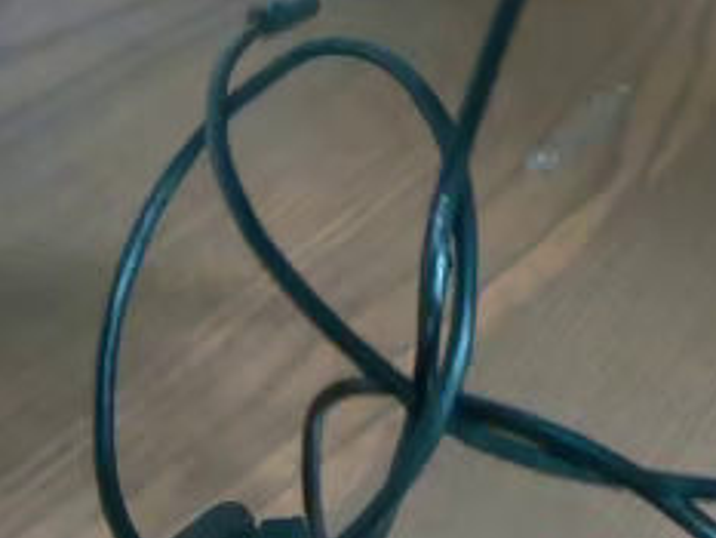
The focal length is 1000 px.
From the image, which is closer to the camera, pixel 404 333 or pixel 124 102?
pixel 404 333

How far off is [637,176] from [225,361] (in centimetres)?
21.5

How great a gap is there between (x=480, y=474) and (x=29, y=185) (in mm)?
213

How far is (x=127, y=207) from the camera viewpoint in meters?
0.428

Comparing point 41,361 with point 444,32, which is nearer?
point 41,361

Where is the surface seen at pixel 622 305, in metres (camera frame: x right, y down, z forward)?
(0.119, 0.017, 0.441)

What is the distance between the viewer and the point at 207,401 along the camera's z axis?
0.395 metres

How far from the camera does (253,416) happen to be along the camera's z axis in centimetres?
39.5

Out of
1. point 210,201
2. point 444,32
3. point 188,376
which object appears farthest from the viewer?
point 444,32

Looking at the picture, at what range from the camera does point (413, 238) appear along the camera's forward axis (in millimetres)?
441

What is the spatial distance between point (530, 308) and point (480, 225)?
1.75 inches

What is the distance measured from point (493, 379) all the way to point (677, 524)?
0.312 ft

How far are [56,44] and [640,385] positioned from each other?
294 mm

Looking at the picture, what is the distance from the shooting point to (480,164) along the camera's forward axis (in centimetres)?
46.4

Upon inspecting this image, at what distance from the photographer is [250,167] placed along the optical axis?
1.460 ft

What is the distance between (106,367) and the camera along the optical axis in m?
0.395

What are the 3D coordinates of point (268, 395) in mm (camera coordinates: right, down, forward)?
(-32, 48, 400)

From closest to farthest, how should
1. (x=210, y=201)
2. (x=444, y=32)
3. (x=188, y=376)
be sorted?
(x=188, y=376) < (x=210, y=201) < (x=444, y=32)

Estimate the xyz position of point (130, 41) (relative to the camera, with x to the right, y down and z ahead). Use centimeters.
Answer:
(-9.9, -10.2, 46.7)

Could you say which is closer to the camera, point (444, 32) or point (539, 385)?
point (539, 385)

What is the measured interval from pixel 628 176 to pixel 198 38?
0.698ft

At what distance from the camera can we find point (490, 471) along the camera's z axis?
0.397 metres

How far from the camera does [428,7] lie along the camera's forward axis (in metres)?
0.505
